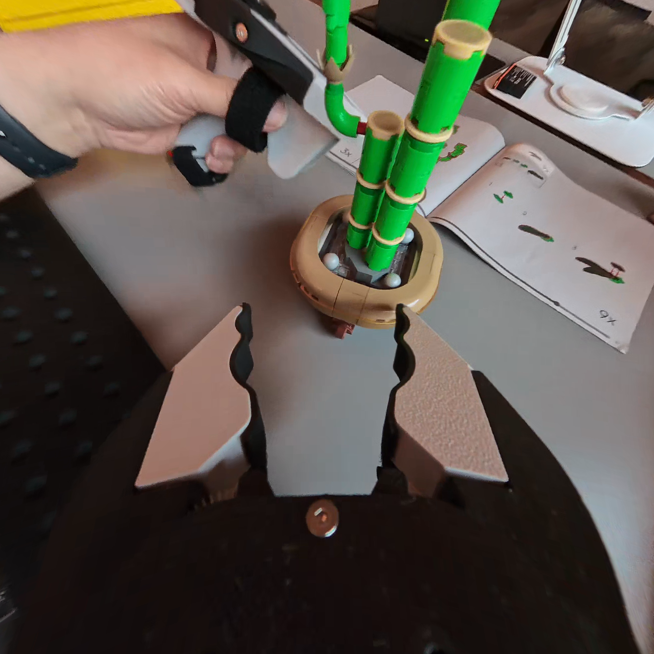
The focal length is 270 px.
Quick one: how much further out is pixel [616, 284] than pixel [123, 423], in cm?

17.3 cm

Pixel [219, 129] or pixel [208, 232], farther from camera?

pixel [208, 232]

Is pixel [3, 64] further back in the scene than pixel [199, 487]? True or false?

true

How far does the camera sit from pixel [13, 638], in cm?

12.0 cm

How much is the distance from pixel [616, 284] to pixel [219, 129], in cm?

35.1 cm

What is the Euclidean distance between pixel [208, 232] and pixel [123, 423], in cm?

20.3 cm

